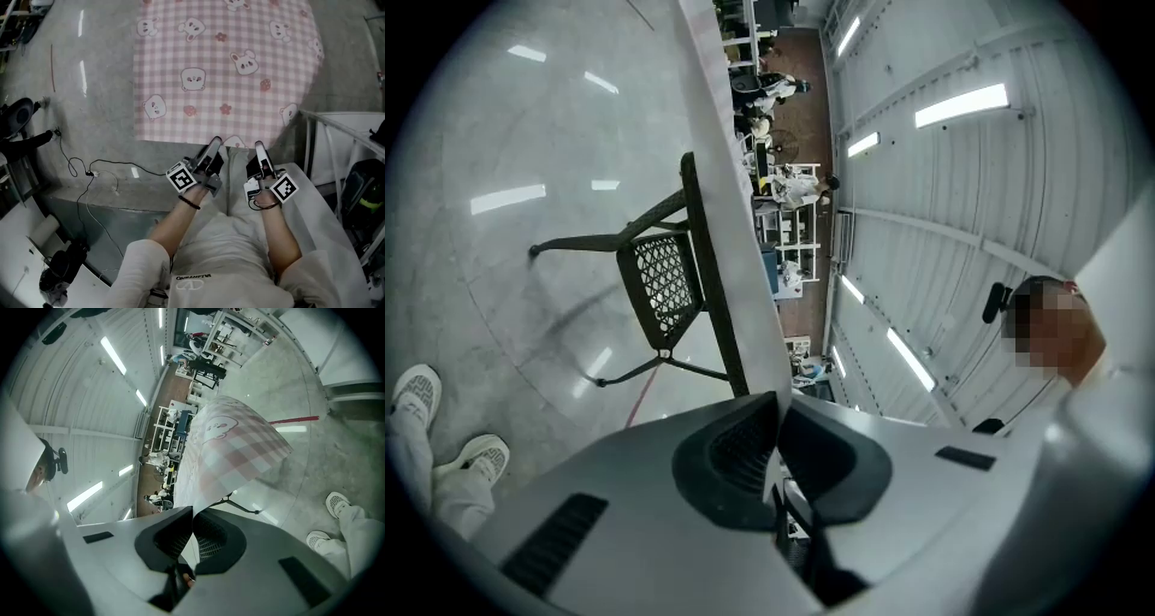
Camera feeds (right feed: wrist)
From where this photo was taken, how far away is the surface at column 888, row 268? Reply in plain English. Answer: Its depth is about 2.56 m.
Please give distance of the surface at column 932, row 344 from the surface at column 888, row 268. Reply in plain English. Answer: They're about 1.31 m apart.
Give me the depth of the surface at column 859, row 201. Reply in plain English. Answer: The surface at column 859, row 201 sits about 2.74 m away.
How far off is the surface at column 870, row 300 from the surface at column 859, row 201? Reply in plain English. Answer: 1.79 m or so.
